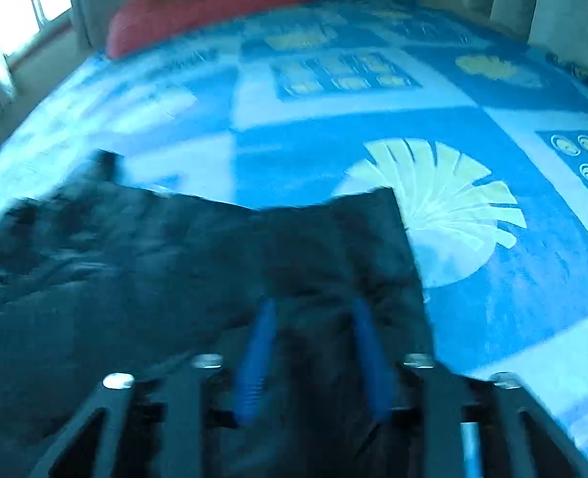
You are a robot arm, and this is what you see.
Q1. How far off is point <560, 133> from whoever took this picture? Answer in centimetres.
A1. 20.2 cm.

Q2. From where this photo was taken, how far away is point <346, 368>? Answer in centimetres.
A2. 11.1 cm.

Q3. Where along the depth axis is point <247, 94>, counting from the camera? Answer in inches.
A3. 12.4 in.

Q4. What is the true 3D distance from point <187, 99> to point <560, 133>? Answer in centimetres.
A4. 44.6 cm.

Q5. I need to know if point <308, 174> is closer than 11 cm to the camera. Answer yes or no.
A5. No.

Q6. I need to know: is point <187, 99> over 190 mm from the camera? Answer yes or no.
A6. Yes.

